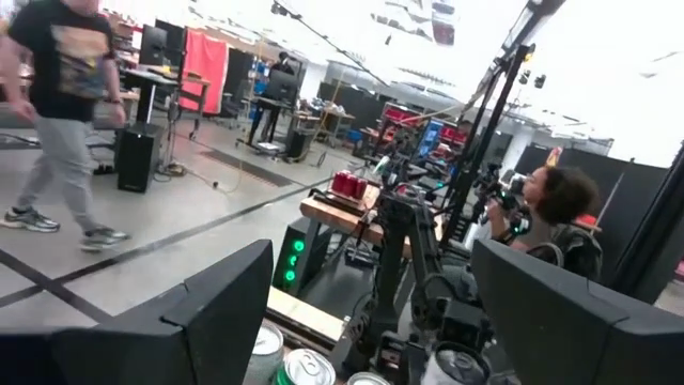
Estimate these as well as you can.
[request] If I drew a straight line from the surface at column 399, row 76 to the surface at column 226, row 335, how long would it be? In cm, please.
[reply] approximately 559.0 cm
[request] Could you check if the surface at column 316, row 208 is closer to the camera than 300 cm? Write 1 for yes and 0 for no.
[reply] 1
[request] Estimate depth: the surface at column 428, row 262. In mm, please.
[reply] approximately 611 mm
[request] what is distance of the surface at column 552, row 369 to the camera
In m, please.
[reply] approximately 0.072 m
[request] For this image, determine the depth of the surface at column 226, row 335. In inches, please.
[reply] approximately 2.9 in
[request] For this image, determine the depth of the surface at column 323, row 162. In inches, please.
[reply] approximately 234.1 in
